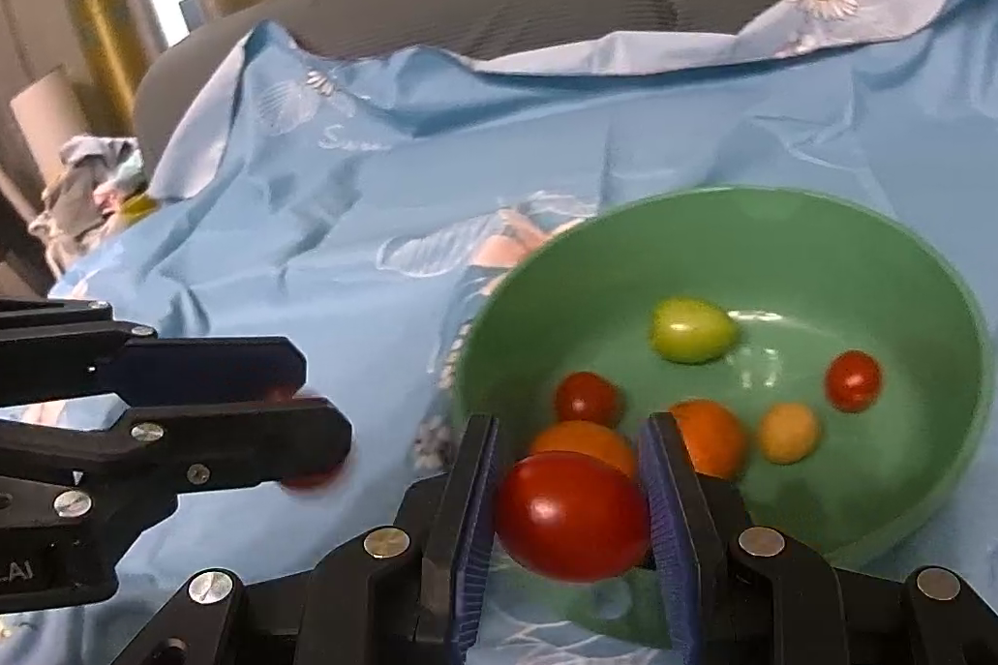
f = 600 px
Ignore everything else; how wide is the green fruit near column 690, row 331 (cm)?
About 4.3 cm, judging by the image.

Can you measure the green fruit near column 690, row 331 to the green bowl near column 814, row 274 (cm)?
I get 6.9 cm.

